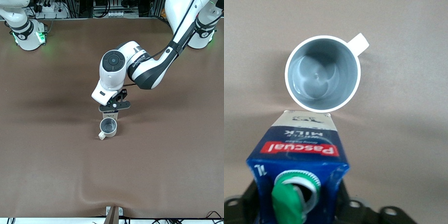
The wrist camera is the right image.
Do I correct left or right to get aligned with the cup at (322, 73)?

right

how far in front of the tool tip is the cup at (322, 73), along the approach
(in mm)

142mm

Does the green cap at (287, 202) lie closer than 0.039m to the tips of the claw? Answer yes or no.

no

